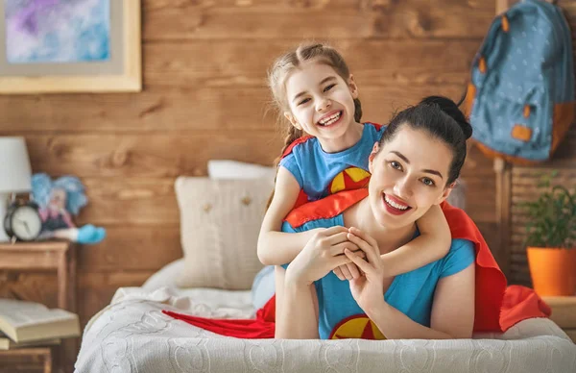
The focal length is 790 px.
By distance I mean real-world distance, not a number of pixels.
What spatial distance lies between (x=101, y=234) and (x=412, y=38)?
155 cm

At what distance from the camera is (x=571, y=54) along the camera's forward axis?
3.08 meters

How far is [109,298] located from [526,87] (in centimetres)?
195

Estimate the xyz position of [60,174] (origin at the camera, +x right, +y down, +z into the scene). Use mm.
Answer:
(-973, -51, 3381)

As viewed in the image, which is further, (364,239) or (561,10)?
(561,10)

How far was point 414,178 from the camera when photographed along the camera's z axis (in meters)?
1.44

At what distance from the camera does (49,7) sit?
336cm

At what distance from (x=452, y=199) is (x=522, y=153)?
17.6 inches

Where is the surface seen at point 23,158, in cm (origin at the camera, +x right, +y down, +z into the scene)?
(-106, -11, 315)

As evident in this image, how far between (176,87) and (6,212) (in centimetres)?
86

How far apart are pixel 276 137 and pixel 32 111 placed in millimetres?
1057

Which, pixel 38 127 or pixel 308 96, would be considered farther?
pixel 38 127

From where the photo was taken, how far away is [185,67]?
11.0 ft

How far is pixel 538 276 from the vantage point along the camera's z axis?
2920 mm

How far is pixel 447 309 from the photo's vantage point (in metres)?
1.58

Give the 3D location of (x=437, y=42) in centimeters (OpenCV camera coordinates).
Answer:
(64, -61, 336)

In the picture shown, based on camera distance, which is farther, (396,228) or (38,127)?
(38,127)

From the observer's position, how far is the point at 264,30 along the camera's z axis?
132 inches

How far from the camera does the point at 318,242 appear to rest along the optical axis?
149 centimetres

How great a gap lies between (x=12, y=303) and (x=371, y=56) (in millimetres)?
1785

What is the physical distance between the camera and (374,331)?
1634 millimetres
